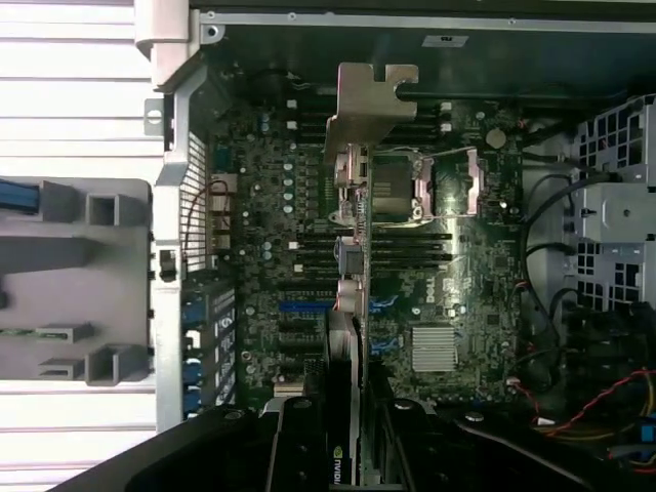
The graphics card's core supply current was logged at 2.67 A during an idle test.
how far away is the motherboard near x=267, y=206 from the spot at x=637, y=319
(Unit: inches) 13.2 in.
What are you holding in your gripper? An NVIDIA graphics card
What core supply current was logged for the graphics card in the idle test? 2.67 A
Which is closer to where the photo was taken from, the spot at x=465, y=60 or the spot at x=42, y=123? The spot at x=465, y=60.
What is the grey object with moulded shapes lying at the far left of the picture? A grey plastic panel or cover
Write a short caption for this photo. A gripper holds an expansion card above the motherboard of an open computer case.
